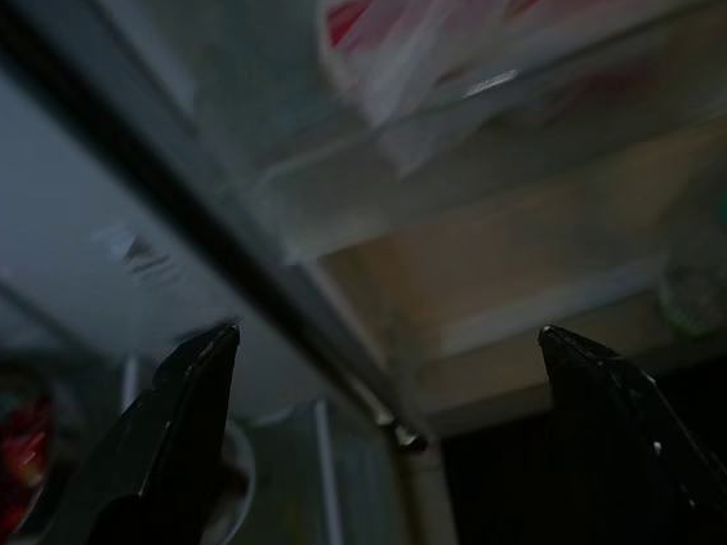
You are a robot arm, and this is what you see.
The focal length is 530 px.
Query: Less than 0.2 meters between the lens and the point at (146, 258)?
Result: no
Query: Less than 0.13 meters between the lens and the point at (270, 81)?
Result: no
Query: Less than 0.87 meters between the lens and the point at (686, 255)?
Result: yes
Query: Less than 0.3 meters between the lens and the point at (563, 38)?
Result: yes
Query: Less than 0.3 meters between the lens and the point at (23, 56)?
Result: yes
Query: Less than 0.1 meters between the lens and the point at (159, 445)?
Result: yes
